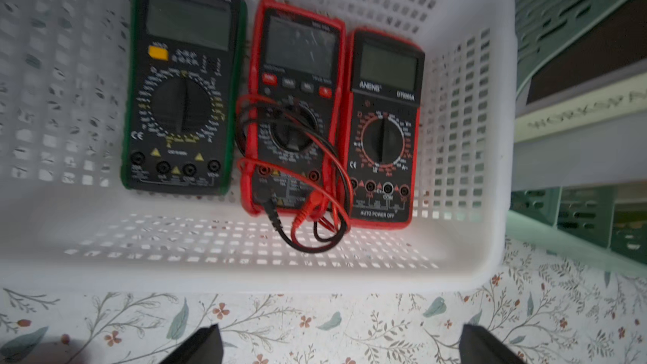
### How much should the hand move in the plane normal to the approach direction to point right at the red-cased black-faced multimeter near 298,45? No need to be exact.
Left by 3 centimetres / up by 10 centimetres

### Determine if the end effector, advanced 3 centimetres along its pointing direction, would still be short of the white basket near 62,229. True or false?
True

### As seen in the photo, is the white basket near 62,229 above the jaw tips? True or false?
True

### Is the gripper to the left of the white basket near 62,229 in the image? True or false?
False

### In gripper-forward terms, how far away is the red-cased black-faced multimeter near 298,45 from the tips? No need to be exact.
18 centimetres

